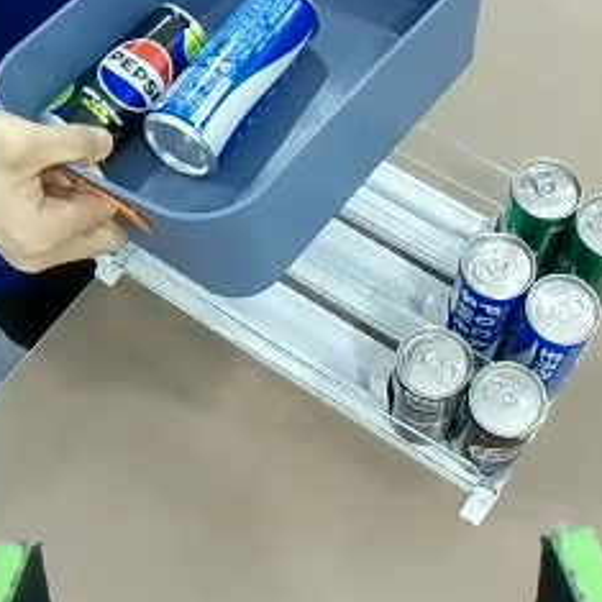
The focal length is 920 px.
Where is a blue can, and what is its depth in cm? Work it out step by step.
Position in the image: (234, 70)
Edge pixels: (200, 51), (259, 96)
Apparent span = √((259 − 200)² + (96 − 51)²) = 74 px
Physical span ≈ 4.5 cm
Depth = focal length × physical span ÷ apparent span = 920 × 4.5 ÷ 74 = 55.9 cm
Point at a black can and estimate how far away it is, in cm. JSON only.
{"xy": [131, 75], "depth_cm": 54.0}
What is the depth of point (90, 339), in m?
0.755
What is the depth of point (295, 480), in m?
0.697
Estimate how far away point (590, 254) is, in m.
0.626
